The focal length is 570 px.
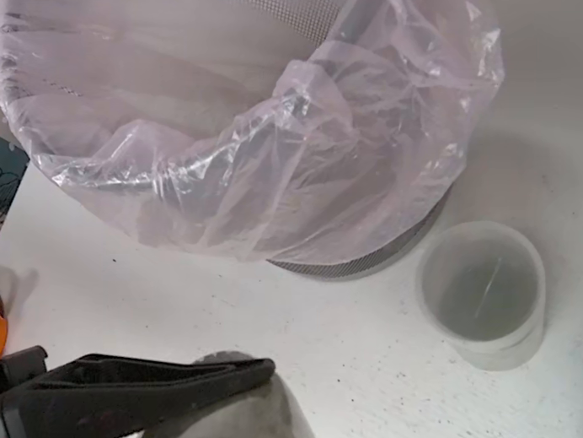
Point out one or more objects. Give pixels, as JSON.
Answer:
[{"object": "short clear jar", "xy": [483, 295]}]

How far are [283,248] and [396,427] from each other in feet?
0.642

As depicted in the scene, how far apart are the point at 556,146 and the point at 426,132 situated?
0.743 ft

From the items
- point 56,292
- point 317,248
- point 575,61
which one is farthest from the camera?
point 56,292

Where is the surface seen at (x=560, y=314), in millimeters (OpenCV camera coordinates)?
(184, 65, 422)

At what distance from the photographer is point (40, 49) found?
328 mm

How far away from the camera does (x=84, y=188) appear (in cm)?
26.5

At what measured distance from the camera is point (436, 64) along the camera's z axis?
0.245 meters

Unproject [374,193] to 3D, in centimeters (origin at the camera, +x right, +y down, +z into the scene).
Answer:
(4.1, -1.0, 31.1)

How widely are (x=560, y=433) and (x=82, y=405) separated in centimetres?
35.4

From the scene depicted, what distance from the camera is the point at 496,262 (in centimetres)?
32.8

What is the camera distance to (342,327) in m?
0.477

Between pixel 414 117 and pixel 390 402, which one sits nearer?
pixel 414 117

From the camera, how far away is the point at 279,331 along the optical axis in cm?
49.7

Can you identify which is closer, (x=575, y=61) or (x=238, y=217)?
(x=238, y=217)

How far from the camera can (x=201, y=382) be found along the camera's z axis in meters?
0.164

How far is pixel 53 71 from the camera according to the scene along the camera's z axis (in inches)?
12.95

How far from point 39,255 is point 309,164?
1.630 feet
